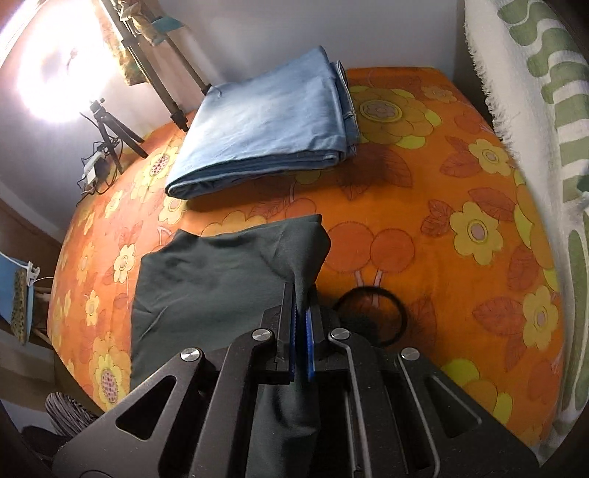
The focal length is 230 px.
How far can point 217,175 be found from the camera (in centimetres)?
24.7

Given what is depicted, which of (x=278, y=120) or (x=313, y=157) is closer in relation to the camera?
(x=313, y=157)

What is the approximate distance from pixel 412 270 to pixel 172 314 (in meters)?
0.221

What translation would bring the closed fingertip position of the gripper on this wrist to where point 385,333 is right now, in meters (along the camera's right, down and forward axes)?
(0.072, 0.044, 0.036)

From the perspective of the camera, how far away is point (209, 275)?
19.2 cm

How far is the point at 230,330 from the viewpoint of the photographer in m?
0.162

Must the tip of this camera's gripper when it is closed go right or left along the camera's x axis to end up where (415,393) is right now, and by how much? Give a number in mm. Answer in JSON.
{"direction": "right", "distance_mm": 33}

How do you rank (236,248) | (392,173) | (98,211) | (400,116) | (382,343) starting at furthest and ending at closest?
1. (98,211)
2. (400,116)
3. (392,173)
4. (236,248)
5. (382,343)

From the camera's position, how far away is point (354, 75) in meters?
0.349

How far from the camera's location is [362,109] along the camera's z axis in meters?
0.293

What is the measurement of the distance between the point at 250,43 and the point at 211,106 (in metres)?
0.158

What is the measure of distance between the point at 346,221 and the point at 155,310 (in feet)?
0.698

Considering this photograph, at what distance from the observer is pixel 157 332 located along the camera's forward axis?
0.591ft

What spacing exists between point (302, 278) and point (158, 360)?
0.173m

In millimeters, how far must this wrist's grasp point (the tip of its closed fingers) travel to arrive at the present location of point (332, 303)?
71

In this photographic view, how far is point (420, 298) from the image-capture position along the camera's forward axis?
0.557 ft

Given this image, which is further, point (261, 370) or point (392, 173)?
point (392, 173)

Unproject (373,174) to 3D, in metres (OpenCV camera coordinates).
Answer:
(0.085, -0.067, 0.237)

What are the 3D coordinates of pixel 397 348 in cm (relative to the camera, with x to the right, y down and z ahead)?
(8.2, 9.2, 15.7)

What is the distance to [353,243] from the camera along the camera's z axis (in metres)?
0.209

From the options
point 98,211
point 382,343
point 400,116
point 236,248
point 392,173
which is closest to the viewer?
point 382,343

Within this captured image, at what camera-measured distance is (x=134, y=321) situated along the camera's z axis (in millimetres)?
195

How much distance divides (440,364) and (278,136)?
277 millimetres

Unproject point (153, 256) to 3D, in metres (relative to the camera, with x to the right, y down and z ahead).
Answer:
(-0.155, 0.023, 0.217)

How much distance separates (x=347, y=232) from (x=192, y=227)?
0.620ft

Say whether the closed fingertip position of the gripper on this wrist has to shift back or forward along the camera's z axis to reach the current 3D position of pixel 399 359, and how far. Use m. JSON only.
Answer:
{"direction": "back", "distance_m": 0.065}
